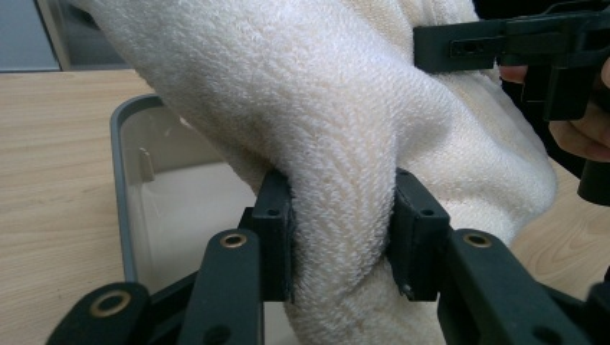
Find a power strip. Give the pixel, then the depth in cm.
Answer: no power strip in this image
Locate the cloth with one point.
Answer: (338,144)
